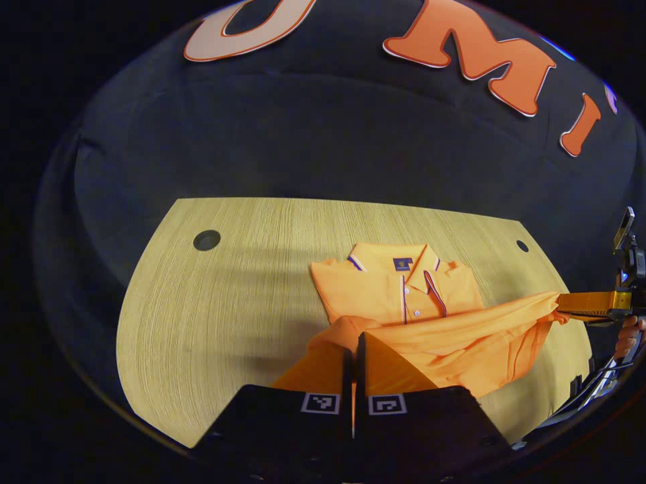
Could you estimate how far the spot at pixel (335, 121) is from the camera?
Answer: 12.7 inches
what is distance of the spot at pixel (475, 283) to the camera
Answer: 13.6 inches
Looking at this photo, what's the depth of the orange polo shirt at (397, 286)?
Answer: 13.4 inches
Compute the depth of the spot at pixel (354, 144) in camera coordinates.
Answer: 14.3 inches
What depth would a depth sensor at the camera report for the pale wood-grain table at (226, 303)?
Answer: 12.0 inches
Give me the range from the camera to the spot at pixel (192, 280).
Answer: 12.8 inches
